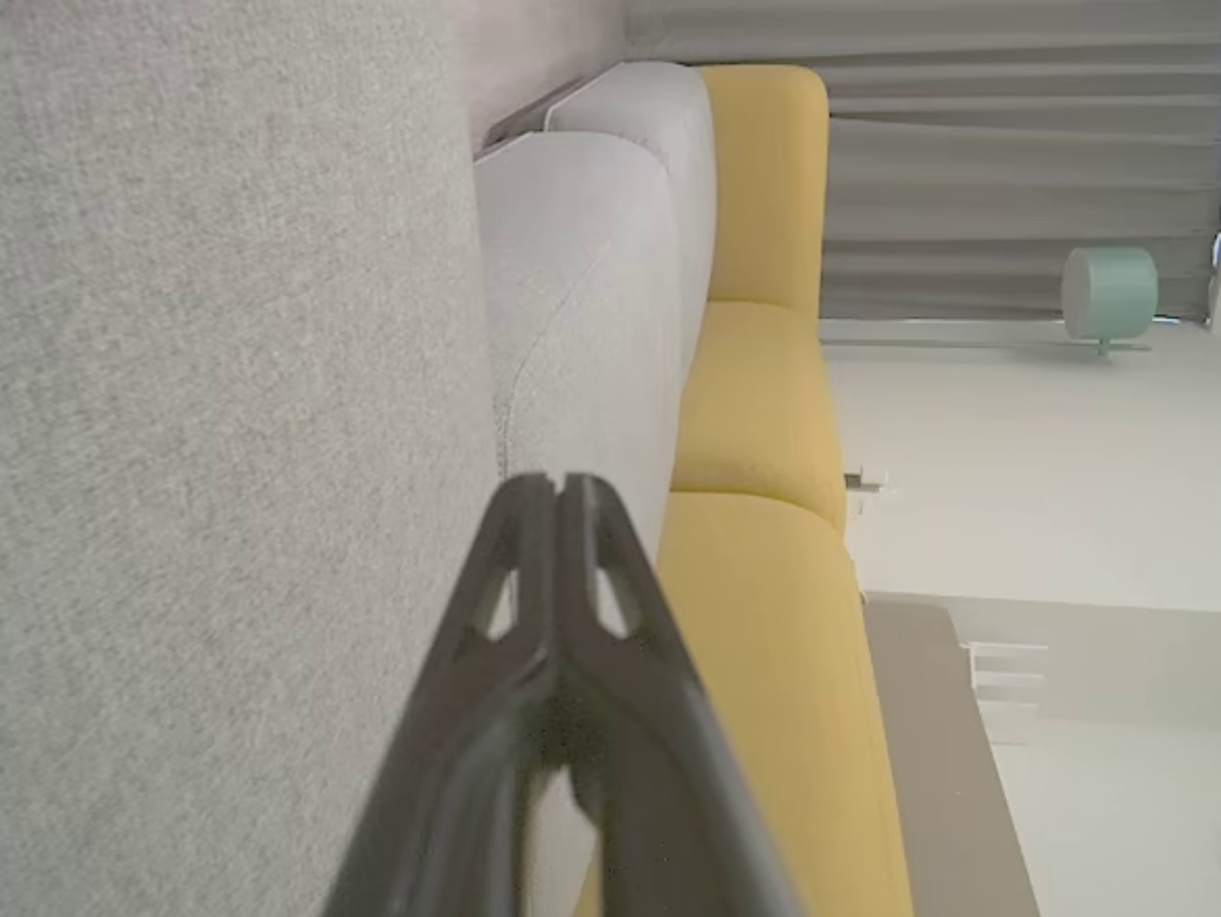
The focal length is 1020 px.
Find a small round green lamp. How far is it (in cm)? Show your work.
Location: (1107, 292)
Endpoints: (1109, 246), (1109, 353)
Apparent size = 353 - 246 = 107 px
Actual size ≈ 32.4 cm
Distance from the camera = focal length × actual size / apparent size = 1020 × 32.4 / 107 = 308.9 cm
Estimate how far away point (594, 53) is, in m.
2.892
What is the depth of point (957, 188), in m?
3.584
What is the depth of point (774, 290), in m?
2.895
